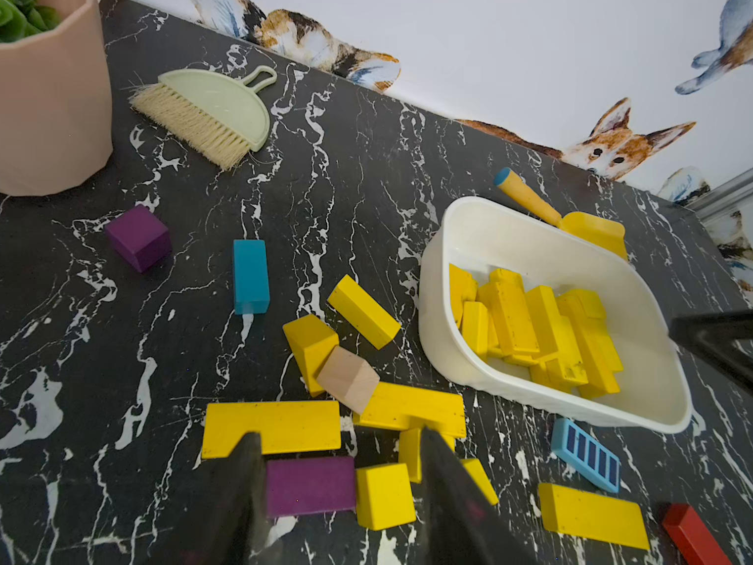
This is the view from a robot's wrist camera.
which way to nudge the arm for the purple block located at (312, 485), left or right Left, judging by the image.
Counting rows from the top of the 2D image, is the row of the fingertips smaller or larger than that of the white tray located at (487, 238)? The row number is larger for the fingertips.
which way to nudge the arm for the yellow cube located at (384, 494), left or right Right, judging by the image.
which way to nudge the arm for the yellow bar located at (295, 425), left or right Left, judging by the image.
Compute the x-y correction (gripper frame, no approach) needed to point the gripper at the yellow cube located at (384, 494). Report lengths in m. It's 0.026 m to the right and 0.130 m down in the gripper's frame.
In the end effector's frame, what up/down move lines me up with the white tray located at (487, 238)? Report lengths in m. In the tool frame, the vertical correction needed to align with the white tray located at (487, 238) is 0.048 m down.
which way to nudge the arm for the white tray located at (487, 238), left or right Right, judging by the image.
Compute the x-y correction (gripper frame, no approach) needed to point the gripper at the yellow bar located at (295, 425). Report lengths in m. To center the yellow bar located at (295, 425) on the tool axis, the gripper moves 0.032 m to the left and 0.106 m down.
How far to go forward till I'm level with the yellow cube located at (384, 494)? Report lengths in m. Still 0.062 m.
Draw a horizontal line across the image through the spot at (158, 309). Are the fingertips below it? Yes.
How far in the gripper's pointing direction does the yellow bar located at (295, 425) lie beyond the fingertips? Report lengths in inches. 3.6 in.
